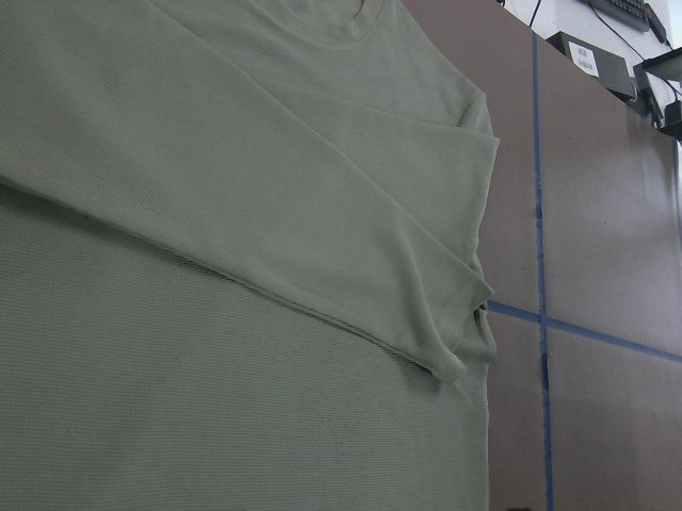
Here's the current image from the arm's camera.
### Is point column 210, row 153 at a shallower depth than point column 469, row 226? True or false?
True.

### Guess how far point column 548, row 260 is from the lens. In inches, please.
Approx. 23.0 in.

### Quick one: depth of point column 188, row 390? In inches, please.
Approx. 12.3 in.

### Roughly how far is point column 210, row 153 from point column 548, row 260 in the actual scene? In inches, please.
Approx. 16.4 in.

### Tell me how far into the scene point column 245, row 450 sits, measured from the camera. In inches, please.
Approx. 12.9 in.

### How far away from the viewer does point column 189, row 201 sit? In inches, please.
Approx. 13.1 in.

